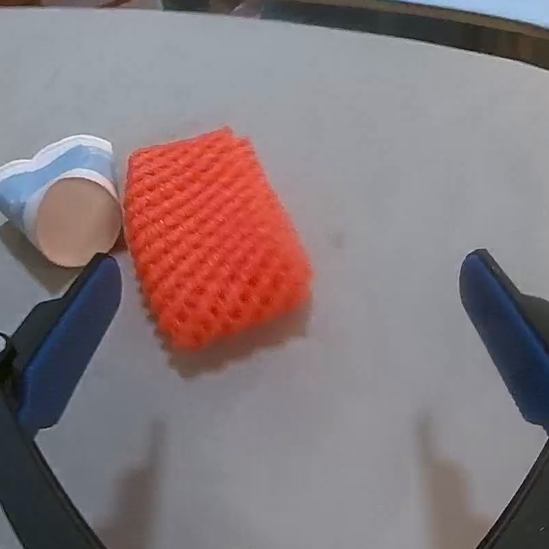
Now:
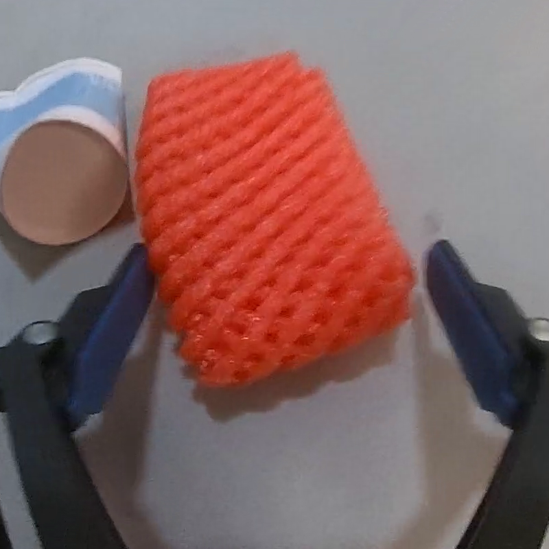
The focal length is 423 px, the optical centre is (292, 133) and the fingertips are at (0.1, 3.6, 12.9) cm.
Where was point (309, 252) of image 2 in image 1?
[235, 257]
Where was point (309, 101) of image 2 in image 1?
[238, 161]
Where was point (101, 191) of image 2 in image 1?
[106, 227]
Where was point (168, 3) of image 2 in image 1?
[140, 89]
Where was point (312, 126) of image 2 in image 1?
[240, 178]
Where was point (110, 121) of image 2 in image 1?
[108, 179]
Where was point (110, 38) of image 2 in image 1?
[98, 117]
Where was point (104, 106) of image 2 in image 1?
[103, 168]
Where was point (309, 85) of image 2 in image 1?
[239, 150]
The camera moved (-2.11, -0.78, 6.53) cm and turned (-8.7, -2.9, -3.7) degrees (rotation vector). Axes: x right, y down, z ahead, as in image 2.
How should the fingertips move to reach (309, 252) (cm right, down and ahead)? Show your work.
Same point in image 1: (235, 257)
Lens distortion: small
Without the rotation = (235, 257) rotated by (8.7, 2.9, 3.7) degrees = (253, 186)
Parallax in y = 186 - 252 = -66 px
Pixels from centre = 186 - 133 = 53 px
Depth = (focal length · move down - pixels from centre · move ahead) / parallax = (423 · (-0.78) - 53 · 6.53) / (-66) = (-329.94 - 346.09) / (-66) = -676.03 / (-66) = 10.2 cm
Right of the camera = (x - centre x) · depth / focal length = (309 - 292) · 10.2 / 423 = 0.4 cm
Down from the camera = (y - centre y) · depth / focal length = (252 - 133) · 10.2 / 423 = 2.9 cm
Offset = (right, down, depth) - fingertips = (0.4, 2.9, 10.2) - (0.1, 3.6, 12.9) = (0.3, -0.7, -2.7) cm
Between the fingers? maybe
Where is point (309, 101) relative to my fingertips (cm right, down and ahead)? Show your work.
Same point in image 1: (238, 161)
Lens distortion: small
Without the rotation = (238, 161) rotated by (8.7, 2.9, 3.7) degrees = (260, 94)
Parallax in x = 260 - 309 = -49 px
Pixels from centre = 260 - 292 = -32 px
Depth = (focal length · move right - pixels from centre · move ahead) / parallax = (423 · (-2.11) - (-32) · 6.53) / (-49) = (-892.53 - (-208.96)) / (-49) = -683.57 / (-49) = 14.0 cm
Right of the camera = (x - centre x) · depth / focal length = (309 - 292) · 14.0 / 423 = 0.6 cm
Down from the camera = (y - centre y) · depth / focal length = (101 - 133) · 14.0 / 423 = -1.1 cm
Offset = (right, down, depth) - fingertips = (0.6, -1.1, 14.0) - (0.1, 3.6, 12.9) = (0.5, -4.7, 1.1) cm
Between the fingers? no
